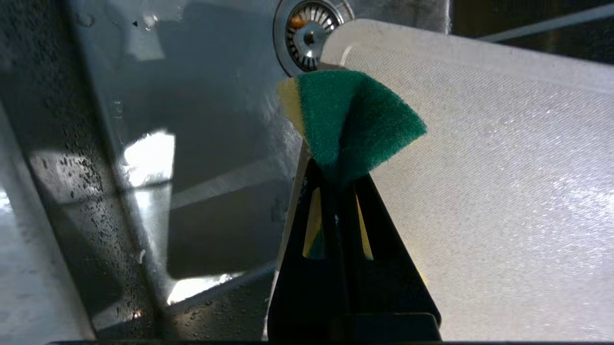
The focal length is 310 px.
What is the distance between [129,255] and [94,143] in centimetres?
11.2

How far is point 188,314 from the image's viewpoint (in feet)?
1.125

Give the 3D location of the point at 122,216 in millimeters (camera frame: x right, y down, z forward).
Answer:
(-179, 38, 302)

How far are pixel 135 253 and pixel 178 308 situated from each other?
7.7cm

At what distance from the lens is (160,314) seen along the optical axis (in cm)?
32.5

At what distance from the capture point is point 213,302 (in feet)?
1.159

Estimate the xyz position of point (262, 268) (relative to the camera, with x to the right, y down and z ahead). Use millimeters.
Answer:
(-55, 114, 387)

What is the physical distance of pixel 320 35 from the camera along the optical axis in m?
0.398

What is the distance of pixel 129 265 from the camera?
12.10 inches

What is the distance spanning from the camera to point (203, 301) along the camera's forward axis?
348 millimetres

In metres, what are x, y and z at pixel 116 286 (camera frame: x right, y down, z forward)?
(-0.182, 0.106, 0.298)

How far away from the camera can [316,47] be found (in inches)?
15.74

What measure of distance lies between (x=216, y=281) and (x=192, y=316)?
0.140ft

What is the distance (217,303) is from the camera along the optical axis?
1.161ft

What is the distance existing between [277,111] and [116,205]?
0.668ft

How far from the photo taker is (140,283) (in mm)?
312

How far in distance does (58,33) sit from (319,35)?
0.270 m
